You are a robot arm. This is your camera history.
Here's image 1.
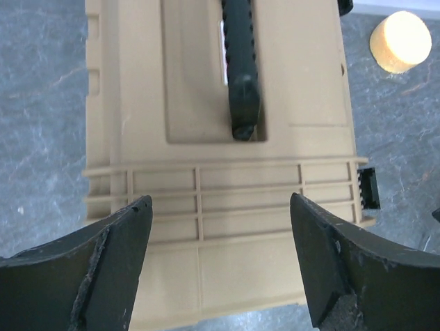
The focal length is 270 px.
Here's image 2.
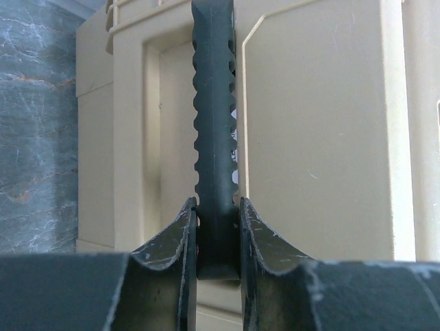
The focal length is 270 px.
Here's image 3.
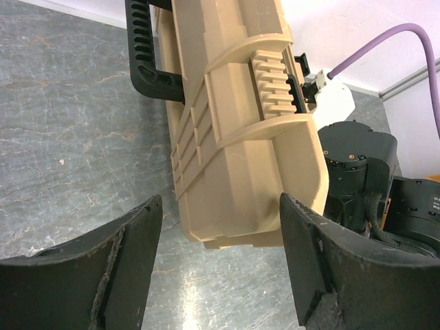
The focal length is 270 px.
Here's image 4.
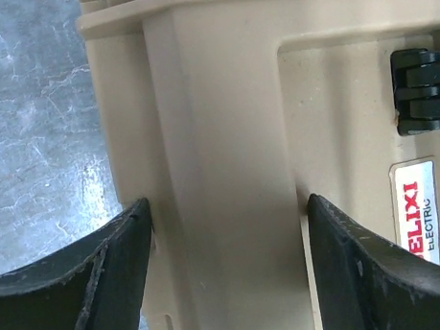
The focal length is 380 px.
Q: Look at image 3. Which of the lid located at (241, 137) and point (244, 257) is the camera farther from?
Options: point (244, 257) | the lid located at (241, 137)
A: point (244, 257)
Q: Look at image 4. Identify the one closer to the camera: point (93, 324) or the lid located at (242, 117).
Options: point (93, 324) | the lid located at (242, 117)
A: point (93, 324)
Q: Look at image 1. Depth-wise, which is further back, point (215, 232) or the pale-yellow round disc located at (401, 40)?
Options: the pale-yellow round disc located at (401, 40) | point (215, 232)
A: the pale-yellow round disc located at (401, 40)
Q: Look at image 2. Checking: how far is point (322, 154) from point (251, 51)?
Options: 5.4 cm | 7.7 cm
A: 7.7 cm
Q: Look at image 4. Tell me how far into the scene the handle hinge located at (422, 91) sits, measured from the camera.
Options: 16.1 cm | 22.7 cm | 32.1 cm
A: 16.1 cm
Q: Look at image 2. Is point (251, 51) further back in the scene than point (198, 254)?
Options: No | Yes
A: Yes
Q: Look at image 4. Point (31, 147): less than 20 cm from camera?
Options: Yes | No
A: No
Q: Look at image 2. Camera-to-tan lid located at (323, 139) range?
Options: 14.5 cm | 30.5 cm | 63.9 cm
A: 14.5 cm
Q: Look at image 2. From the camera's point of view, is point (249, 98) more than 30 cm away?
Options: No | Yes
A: No
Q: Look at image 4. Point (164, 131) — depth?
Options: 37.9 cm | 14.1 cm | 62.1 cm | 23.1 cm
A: 14.1 cm
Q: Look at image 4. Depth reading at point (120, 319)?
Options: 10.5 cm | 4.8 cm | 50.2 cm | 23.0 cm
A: 10.5 cm
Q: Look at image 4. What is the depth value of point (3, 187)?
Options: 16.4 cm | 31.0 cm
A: 31.0 cm
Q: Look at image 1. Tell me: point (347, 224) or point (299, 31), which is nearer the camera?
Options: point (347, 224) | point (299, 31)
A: point (347, 224)
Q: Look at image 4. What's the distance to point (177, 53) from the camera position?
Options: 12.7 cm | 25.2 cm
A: 12.7 cm
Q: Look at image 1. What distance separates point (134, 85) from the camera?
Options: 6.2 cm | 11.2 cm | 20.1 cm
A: 20.1 cm
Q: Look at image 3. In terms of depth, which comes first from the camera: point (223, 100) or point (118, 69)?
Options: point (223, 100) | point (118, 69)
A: point (223, 100)
